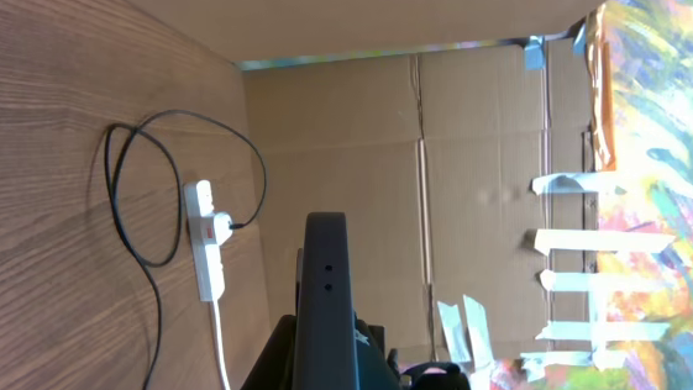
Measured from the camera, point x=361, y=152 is 40.0in away.
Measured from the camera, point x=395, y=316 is 41.9in away.
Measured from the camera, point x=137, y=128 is 20.4in away.
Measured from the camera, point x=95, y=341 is 16.3in away.
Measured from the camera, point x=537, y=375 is 42.3in away.
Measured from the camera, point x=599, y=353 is 41.7in away.
